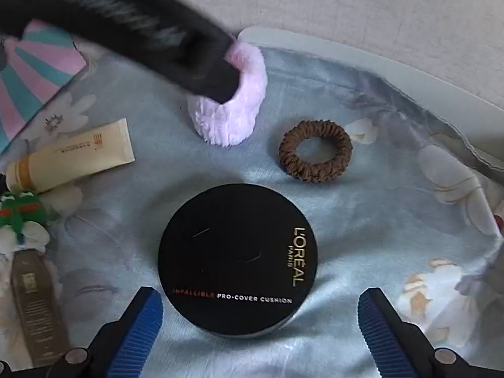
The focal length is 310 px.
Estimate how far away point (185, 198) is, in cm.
18.1
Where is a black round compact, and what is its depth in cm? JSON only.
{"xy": [239, 261], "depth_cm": 13.7}
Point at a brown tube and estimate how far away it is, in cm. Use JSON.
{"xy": [39, 311], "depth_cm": 13.7}
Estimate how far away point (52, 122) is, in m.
0.220
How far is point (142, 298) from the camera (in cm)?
10.0
